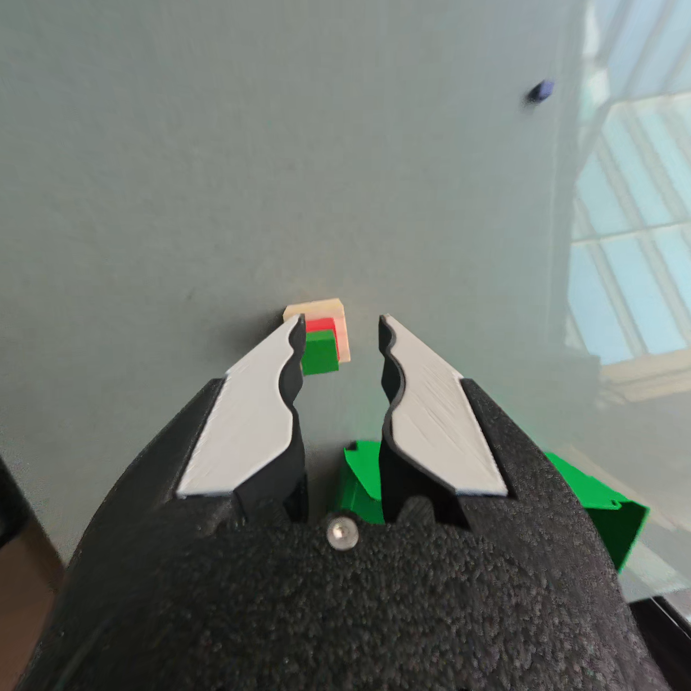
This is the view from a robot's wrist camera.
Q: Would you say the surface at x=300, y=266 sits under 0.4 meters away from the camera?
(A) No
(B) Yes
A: (B)
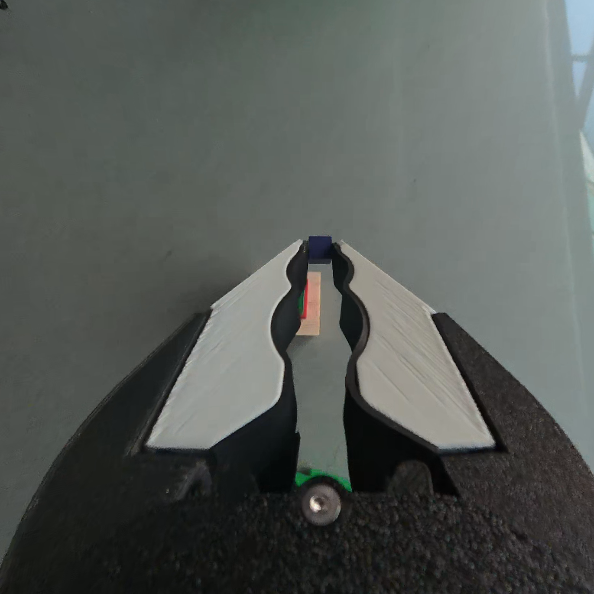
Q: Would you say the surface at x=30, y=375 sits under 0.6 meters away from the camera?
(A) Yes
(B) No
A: (A)
